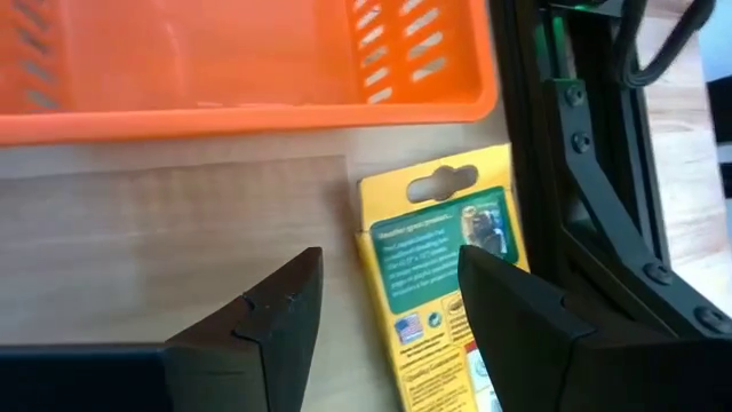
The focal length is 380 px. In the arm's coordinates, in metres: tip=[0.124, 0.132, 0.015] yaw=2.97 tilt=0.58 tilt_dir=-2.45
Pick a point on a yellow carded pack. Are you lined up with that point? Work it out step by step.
Yellow carded pack: at (446, 287)
Where the gripper would land: (370, 261)
Gap right in the image ≈ 0.032 m
Gap up in the image ≈ -0.011 m
Image right, in the arm's axes = (cos(yaw), sin(yaw)) = (cos(2.97), sin(2.97)) = (-0.985, 0.171)
Image up, in the arm's axes = (-sin(yaw), cos(yaw)) = (-0.171, -0.985)
Move = gap right * image right + gap up * image up = 0.032 * (-0.985, 0.171) + (-0.011) * (-0.171, -0.985) = (-0.030, 0.016) m
Target = tip + move = (0.124, 0.132) + (-0.030, 0.016) = (0.094, 0.148) m
Distance to move = sqrt((-0.030)^2 + 0.016^2) = 0.034 m
Lined up (within 0.02 m)? 0.034 >= 0.02, so no
